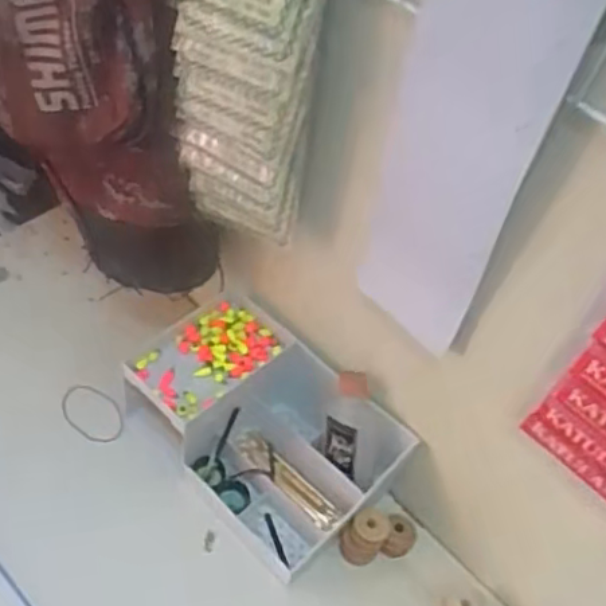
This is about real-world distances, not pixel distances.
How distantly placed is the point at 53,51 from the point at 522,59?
1.032 feet

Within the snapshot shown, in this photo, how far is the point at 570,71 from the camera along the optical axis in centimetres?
41.3

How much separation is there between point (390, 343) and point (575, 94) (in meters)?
0.30

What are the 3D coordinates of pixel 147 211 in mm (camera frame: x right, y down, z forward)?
(-138, -79, 658)

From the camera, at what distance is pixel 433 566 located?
70.3cm

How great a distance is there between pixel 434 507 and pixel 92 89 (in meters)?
0.51

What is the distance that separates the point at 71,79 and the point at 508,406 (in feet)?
1.29

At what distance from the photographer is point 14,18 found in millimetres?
520

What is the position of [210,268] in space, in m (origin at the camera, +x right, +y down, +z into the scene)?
(-0.088, -0.031, 0.700)

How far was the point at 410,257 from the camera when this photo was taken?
56.2 cm

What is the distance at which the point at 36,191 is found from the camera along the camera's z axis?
89.6cm

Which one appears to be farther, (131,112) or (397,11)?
(131,112)

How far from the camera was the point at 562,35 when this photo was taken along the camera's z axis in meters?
0.40

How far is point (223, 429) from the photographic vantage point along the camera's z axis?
0.71 m

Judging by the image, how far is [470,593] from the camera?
0.68m

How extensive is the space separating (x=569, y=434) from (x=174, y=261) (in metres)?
0.35

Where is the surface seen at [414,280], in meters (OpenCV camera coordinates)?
(0.071, -0.015, 0.560)

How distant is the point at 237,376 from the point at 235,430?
68 mm

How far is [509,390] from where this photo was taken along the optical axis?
0.57m
